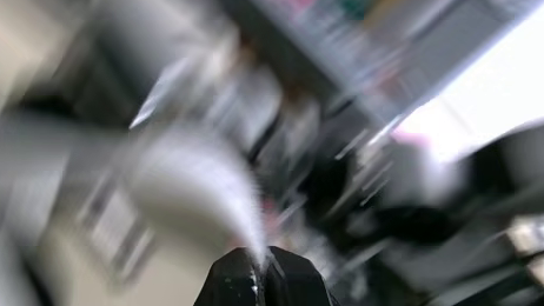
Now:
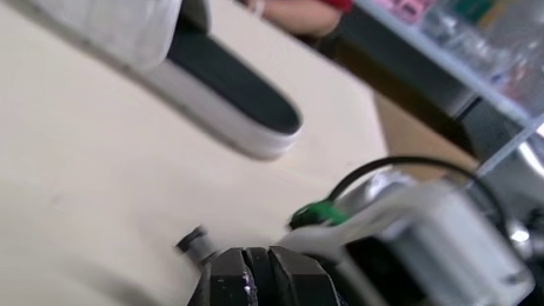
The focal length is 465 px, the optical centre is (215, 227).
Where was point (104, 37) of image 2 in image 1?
out of view
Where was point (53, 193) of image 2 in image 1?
out of view
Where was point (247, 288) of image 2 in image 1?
on the gripper
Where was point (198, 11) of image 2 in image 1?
out of view
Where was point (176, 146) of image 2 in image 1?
out of view
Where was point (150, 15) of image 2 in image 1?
out of view
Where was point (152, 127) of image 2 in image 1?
out of view
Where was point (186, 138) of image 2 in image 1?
out of view
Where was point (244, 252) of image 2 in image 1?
on the gripper
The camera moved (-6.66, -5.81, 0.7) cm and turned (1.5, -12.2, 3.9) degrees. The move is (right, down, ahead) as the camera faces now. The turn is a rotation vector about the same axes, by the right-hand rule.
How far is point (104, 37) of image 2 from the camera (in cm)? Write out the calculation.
Same point in image 1: out of view, so can't triangulate
Depth by eye ~ 32.5 cm
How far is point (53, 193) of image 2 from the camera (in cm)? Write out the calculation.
Same point in image 1: out of view, so can't triangulate
Depth by eye ~ 23.4 cm
